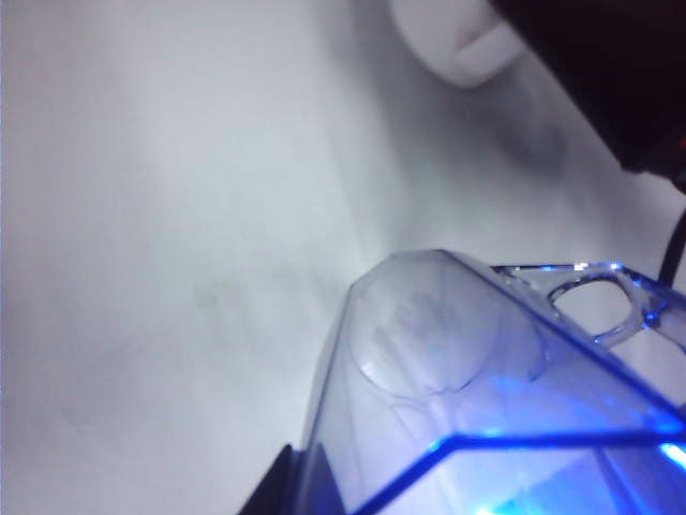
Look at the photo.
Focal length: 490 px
range to pixel x=146, y=330 - 21 centimetres
pixel x=180, y=298 observed depth - 22 centimetres
Distance (pixel x=116, y=284, pixel x=62, y=202) - 4 centimetres
pixel x=103, y=402 camera depth - 20 centimetres
pixel x=215, y=437 distance from viewpoint - 22 centimetres
distance camera to pixel x=224, y=484 - 22 centimetres
est. distance pixel x=146, y=330 to pixel x=180, y=298 - 2 centimetres
